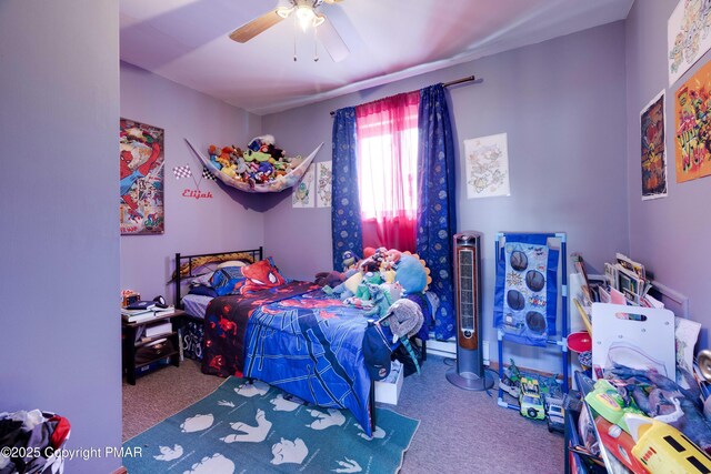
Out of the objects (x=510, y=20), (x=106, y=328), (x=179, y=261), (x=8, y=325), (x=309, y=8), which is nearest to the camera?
(x=8, y=325)

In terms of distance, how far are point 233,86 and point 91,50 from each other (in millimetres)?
2092

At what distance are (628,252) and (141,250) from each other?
4.14 meters

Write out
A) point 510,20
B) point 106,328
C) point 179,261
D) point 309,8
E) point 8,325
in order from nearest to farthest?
point 8,325 < point 106,328 < point 309,8 < point 510,20 < point 179,261

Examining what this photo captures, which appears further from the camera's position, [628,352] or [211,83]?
[211,83]

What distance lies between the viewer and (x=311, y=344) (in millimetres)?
2016

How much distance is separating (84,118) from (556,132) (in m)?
3.00

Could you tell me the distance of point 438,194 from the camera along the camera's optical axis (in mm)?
2684

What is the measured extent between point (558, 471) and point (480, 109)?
264 cm

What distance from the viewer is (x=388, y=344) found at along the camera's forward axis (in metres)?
1.86

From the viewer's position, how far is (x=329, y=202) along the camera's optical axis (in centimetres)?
345

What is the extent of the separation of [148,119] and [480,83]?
10.4 feet

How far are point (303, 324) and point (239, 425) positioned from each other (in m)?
0.73

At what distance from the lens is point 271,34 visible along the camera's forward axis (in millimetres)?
2234

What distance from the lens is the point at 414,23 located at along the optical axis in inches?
84.7

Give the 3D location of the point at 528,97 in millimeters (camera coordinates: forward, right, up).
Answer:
(2438, 1462, 1184)

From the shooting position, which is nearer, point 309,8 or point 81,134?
point 81,134

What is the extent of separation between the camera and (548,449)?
65.0 inches

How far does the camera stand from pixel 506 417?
193 centimetres

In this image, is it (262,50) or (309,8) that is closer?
(309,8)

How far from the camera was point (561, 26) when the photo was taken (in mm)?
2199

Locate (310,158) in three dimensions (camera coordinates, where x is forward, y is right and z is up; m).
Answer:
(3.40, -0.53, 0.93)

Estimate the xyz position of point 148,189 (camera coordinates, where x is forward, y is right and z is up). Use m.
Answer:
(2.80, -2.01, 0.46)
